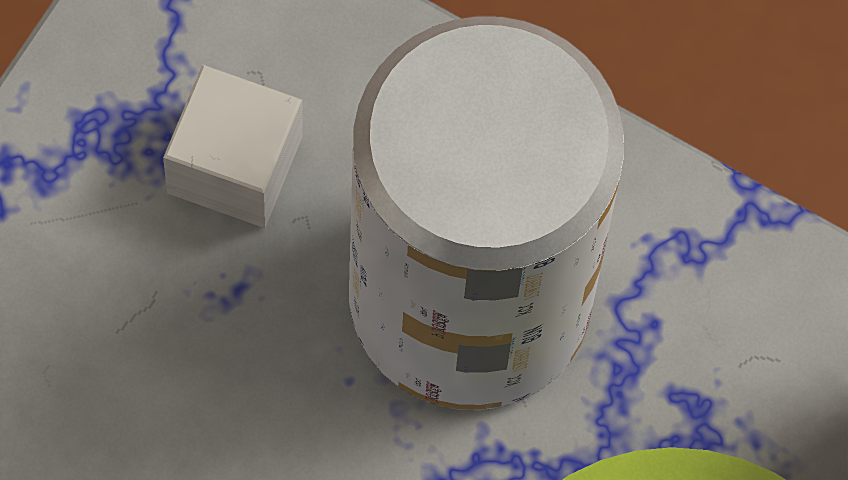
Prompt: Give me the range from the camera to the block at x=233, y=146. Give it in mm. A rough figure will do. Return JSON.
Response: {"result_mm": 1018}

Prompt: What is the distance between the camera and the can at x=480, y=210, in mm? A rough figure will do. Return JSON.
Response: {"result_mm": 915}

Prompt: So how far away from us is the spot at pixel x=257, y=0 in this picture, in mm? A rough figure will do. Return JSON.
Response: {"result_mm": 1064}

